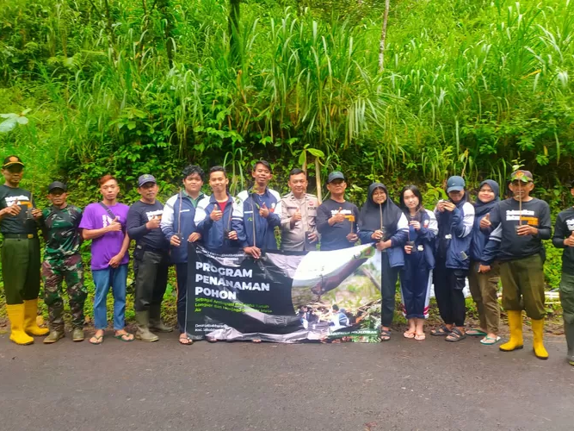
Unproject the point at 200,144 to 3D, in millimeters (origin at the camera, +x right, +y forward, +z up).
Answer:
(-1454, 7389, 1187)

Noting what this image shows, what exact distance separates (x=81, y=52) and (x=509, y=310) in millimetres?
9617

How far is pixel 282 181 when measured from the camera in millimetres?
7605

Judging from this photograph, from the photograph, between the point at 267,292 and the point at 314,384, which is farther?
the point at 267,292

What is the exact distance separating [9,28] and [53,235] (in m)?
8.93

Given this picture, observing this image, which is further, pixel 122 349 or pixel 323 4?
pixel 323 4

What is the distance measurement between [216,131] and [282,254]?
112 inches

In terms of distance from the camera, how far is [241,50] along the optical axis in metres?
7.60

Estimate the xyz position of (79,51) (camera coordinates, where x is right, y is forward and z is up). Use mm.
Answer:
(-4785, 10190, 3781)

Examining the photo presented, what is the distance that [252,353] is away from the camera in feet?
15.7

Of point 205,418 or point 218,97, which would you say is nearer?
point 205,418

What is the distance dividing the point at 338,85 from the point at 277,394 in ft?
16.7

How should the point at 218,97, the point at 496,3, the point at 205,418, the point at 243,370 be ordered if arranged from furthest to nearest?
the point at 496,3 → the point at 218,97 → the point at 243,370 → the point at 205,418

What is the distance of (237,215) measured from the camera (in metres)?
5.39

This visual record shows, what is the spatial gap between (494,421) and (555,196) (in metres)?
5.37

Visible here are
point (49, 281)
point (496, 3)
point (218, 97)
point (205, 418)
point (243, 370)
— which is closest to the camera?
point (205, 418)

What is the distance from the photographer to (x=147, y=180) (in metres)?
5.38

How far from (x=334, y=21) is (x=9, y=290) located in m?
6.30

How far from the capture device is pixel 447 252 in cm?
540

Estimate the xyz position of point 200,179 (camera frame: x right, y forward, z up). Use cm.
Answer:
(-109, 553, 45)

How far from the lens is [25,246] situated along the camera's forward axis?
5254mm

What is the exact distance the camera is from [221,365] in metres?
4.51

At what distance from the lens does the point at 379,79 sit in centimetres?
774
